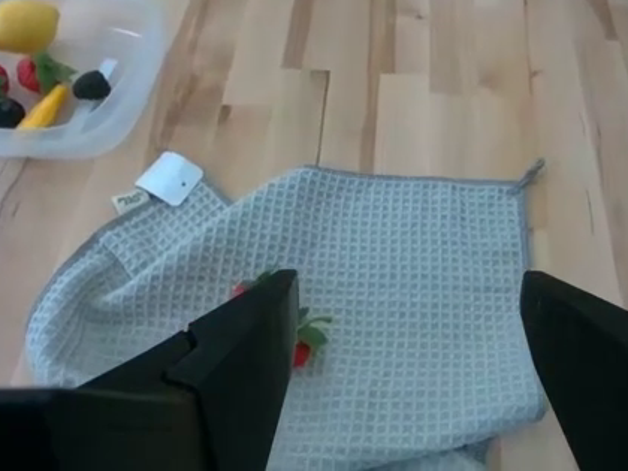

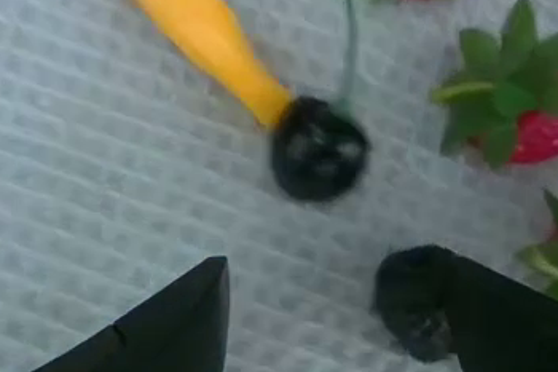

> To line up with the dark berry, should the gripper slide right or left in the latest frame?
right
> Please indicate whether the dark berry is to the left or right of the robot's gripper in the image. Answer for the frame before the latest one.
left
